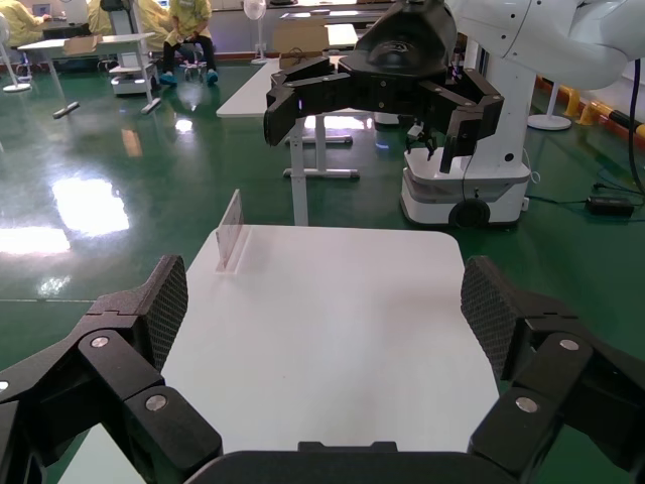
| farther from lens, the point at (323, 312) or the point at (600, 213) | The point at (600, 213). |
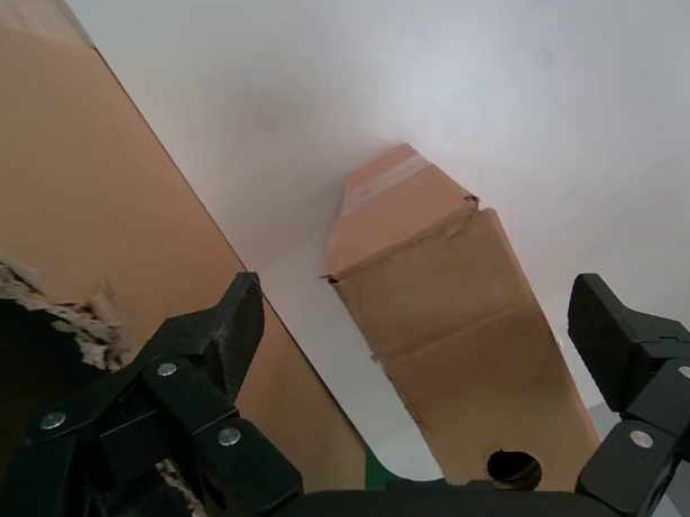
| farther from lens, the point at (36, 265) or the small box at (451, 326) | The point at (36, 265). |
